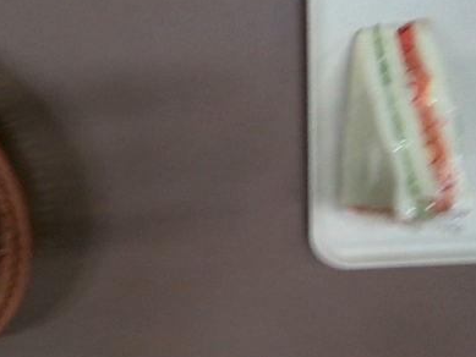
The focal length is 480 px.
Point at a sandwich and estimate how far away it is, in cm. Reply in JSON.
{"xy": [405, 125], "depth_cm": 30.3}
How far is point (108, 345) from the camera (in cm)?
46.8
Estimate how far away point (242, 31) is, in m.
0.357
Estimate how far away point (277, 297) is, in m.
0.432
